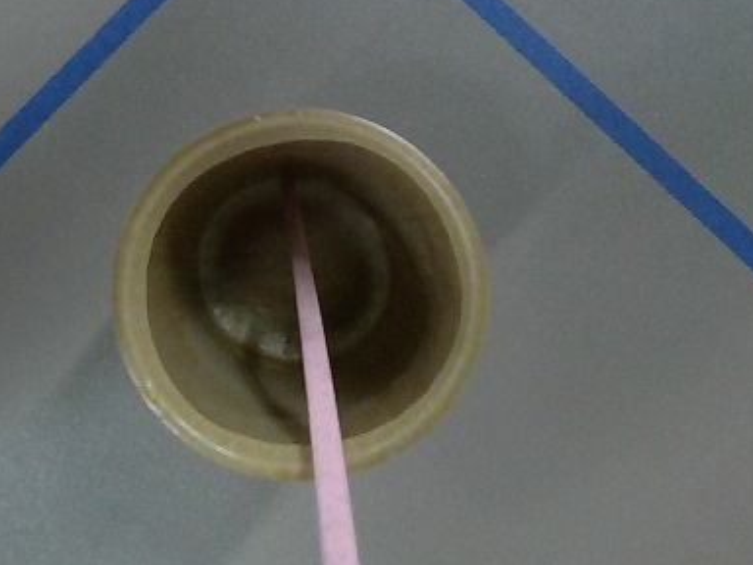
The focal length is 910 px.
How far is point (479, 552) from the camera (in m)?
0.320
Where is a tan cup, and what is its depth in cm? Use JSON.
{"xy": [204, 283], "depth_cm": 31.6}
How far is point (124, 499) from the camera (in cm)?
32.3
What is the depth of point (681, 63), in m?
0.330
